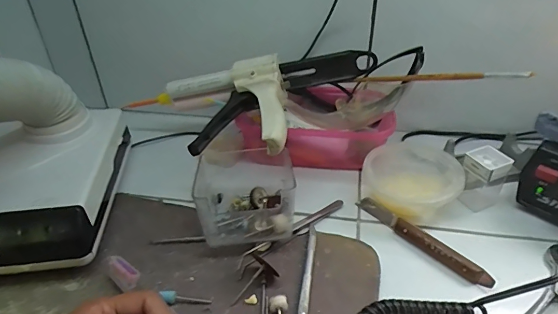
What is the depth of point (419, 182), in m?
0.438
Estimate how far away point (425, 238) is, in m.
0.400
